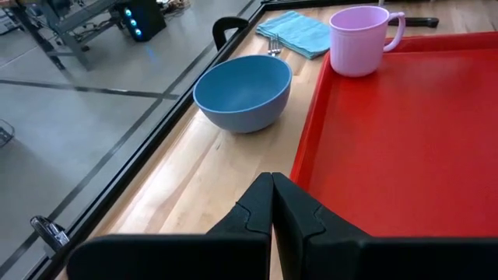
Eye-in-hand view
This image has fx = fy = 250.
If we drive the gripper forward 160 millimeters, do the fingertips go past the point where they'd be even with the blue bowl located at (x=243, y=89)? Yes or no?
No
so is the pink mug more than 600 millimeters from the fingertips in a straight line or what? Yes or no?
No
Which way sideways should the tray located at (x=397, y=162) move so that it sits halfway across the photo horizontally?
left
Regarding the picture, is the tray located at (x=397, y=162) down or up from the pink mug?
down
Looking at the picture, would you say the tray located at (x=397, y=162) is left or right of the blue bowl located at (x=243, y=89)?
right
